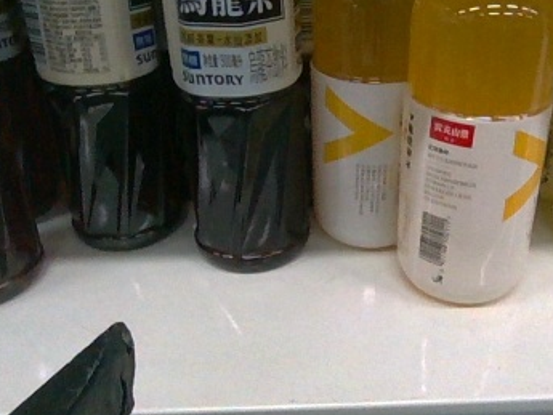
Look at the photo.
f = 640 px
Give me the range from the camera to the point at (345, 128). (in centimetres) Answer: 32 centimetres
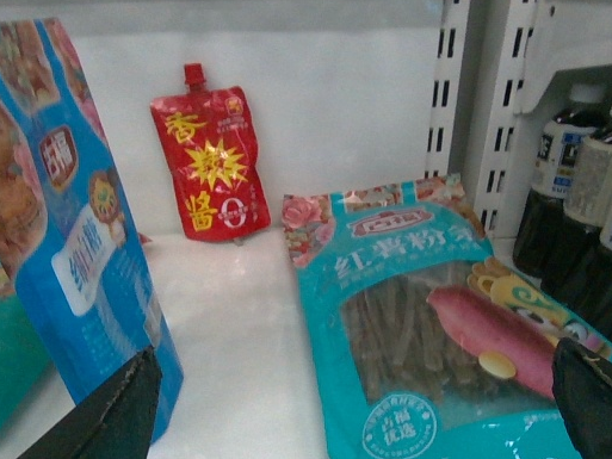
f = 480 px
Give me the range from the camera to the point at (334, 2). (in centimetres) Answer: 46 centimetres
